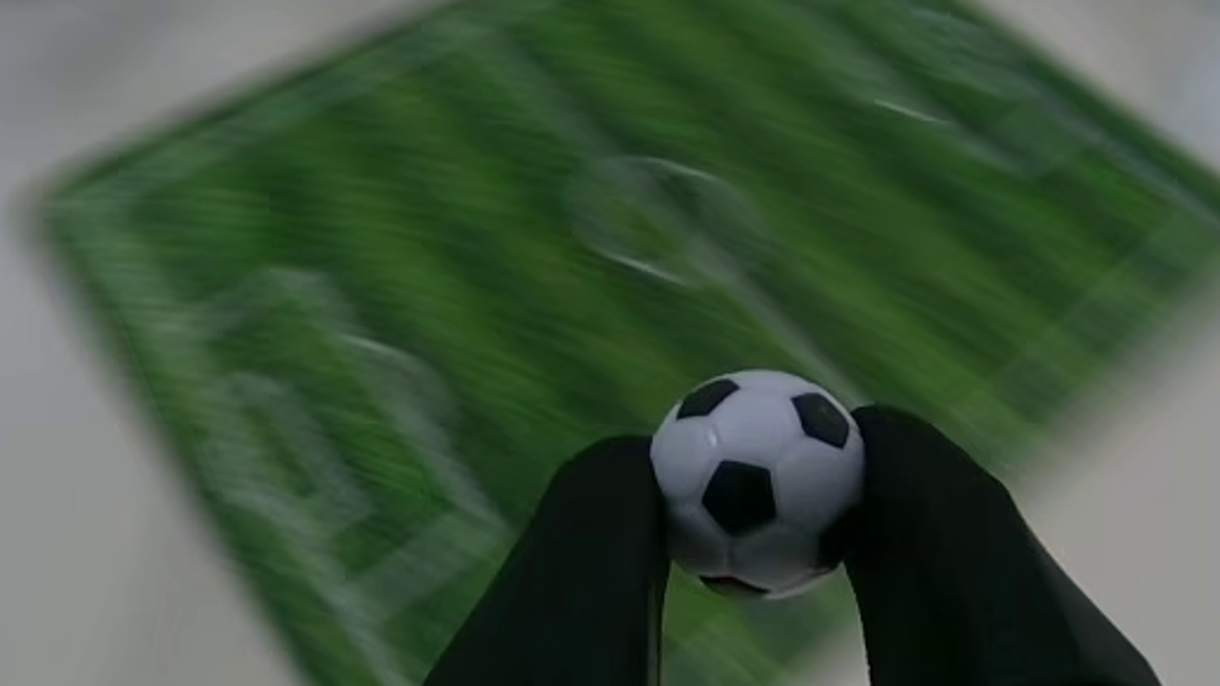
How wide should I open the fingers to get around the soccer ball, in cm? The physical width of the soccer ball comes out to 1.9 cm.
